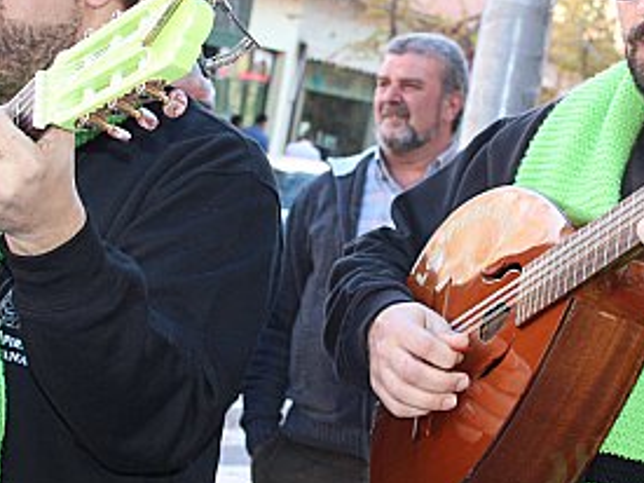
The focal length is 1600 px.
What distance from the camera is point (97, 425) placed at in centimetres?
215

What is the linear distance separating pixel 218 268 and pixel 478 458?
502 mm

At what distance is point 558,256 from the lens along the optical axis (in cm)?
248

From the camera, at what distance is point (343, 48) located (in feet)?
99.1

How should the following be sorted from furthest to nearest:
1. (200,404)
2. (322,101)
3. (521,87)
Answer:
1. (322,101)
2. (521,87)
3. (200,404)

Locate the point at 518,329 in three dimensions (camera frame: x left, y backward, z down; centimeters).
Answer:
(-31, -252, 14)

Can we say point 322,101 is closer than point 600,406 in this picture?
No

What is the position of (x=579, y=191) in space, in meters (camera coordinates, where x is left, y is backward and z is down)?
(-0.43, -2.66, -0.08)

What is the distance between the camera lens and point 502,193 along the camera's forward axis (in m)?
2.76

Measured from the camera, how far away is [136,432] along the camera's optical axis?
217 centimetres

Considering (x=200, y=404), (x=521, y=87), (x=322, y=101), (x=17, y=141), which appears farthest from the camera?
(x=322, y=101)

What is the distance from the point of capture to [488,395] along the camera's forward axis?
2515mm

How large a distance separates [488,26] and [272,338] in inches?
78.1

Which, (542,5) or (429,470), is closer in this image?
(429,470)

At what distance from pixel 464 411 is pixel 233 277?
1.54ft

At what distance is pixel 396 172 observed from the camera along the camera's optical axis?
5.21 meters

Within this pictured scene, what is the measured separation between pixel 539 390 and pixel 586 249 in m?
0.22

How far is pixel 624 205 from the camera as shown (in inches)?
92.6

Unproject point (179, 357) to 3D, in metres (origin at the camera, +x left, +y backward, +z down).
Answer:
(0.20, -2.19, 0.16)

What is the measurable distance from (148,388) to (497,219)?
0.83 m

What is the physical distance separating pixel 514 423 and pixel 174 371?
56 cm

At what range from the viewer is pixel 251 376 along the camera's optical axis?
192 inches

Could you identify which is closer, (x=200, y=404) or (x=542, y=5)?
(x=200, y=404)
